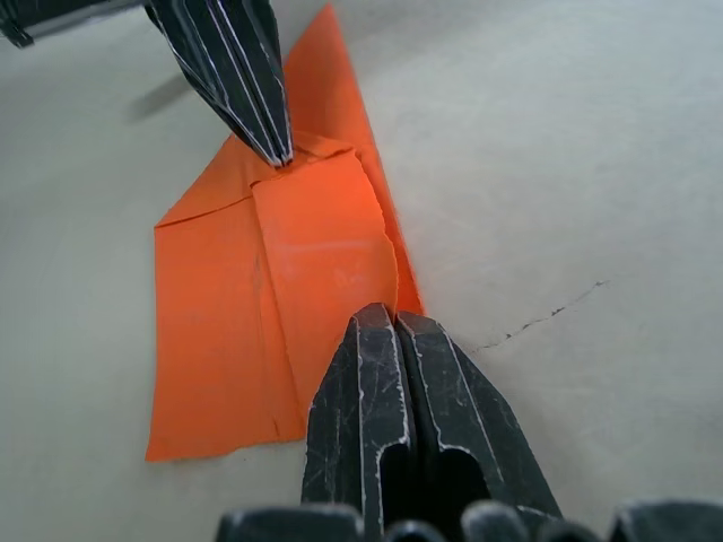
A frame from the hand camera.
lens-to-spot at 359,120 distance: 13.6 centimeters.
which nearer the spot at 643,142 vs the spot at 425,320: The spot at 425,320.
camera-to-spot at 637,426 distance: 8.4 centimeters.
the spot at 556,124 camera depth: 11.8 centimeters.
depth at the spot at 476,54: 13.6 centimeters.
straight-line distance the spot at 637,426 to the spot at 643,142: 6.9 centimeters.
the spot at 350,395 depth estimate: 6.6 centimeters.
